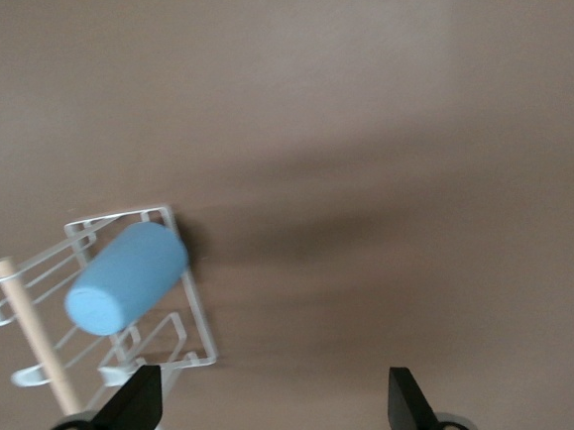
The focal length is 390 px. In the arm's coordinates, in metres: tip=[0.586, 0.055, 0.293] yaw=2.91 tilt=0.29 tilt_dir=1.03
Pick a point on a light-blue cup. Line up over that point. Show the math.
Light-blue cup: at (141, 266)
Where the gripper would land: (315, 191)
Error right in the image: about -0.163 m
Error up in the image: about -0.047 m
Image right, in the arm's axes = (cos(yaw), sin(yaw)) = (cos(2.91), sin(2.91)) = (-0.973, 0.230)
Image up, in the arm's axes = (-sin(yaw), cos(yaw)) = (-0.230, -0.973)
Move = error right * image right + error up * image up = -0.163 * (-0.973, 0.230) + (-0.047) * (-0.230, -0.973) = (0.169, 0.008) m
Target = tip + move = (0.586, 0.055) + (0.169, 0.008) = (0.755, 0.063) m
Length of the move = sqrt(0.169^2 + 0.008^2) = 0.169 m
Lined up before moving (within 0.02 m)? 0.169 >= 0.02, so no
